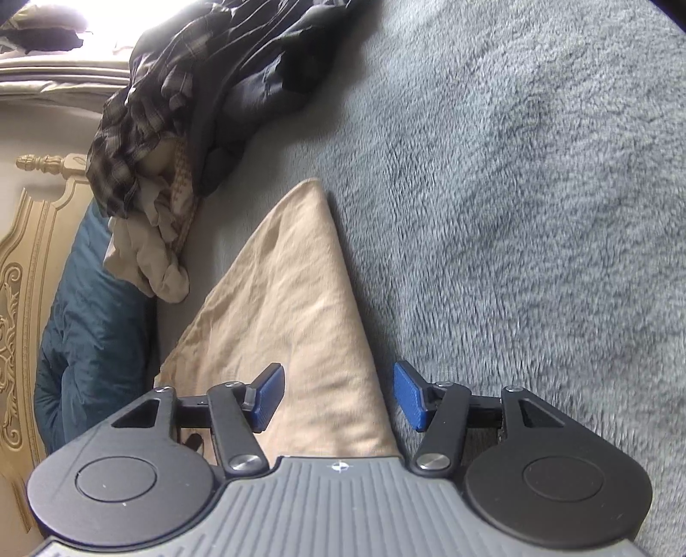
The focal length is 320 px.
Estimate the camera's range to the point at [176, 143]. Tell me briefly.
About 0.387 m.
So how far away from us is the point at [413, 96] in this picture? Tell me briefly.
About 0.142 m from the camera.
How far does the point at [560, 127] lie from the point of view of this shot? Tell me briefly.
About 0.089 m.
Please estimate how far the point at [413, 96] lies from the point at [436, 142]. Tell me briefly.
I'd say 0.035 m.
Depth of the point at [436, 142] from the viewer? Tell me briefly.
The depth is 0.134 m.
